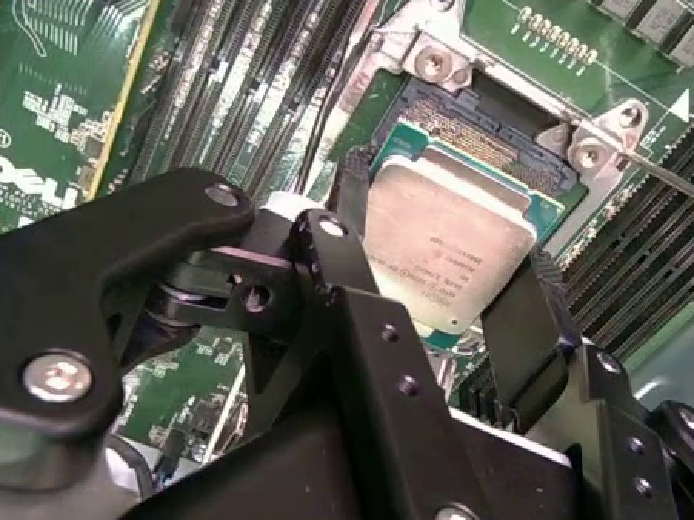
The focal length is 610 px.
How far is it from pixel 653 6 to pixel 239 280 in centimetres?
10.6

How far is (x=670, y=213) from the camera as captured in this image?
0.162m

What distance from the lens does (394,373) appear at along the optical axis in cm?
8.1

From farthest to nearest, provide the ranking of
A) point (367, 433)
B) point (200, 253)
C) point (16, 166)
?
point (16, 166) > point (200, 253) > point (367, 433)

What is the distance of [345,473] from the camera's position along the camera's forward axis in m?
0.072

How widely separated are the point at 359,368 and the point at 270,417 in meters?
0.029

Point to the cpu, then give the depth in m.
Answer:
(447, 248), 0.148 m

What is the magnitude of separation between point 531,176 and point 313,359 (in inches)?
3.59

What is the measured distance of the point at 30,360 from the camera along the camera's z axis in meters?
0.065

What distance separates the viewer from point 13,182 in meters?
0.175

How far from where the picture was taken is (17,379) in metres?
0.062

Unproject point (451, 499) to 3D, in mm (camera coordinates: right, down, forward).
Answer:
(11, 26, 65)

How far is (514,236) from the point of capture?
145 millimetres

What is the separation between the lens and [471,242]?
0.146 m

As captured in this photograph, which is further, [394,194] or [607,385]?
[394,194]

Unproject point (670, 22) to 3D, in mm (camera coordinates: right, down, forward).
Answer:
(72, -53, 129)

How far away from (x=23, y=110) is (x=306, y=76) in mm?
75

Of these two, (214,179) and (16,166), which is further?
(16,166)
